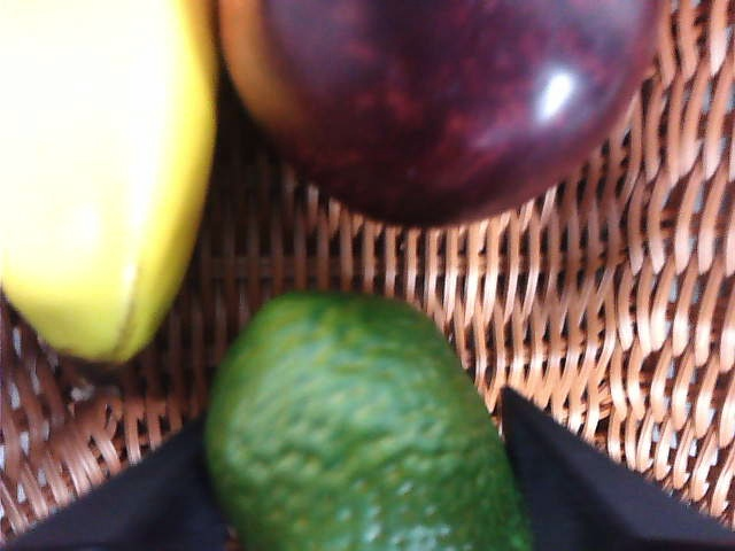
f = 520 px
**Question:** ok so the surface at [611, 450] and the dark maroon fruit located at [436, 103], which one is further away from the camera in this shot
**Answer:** the surface at [611, 450]

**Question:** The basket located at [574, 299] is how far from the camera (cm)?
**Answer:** 14.2 centimetres

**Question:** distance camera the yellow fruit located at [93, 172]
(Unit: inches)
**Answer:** 3.3 inches

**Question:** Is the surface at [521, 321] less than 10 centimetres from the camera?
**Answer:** no

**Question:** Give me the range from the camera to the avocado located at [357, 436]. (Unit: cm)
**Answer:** 7.8 centimetres

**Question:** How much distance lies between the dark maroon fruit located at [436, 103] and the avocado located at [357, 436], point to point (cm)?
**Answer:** 5.0 centimetres

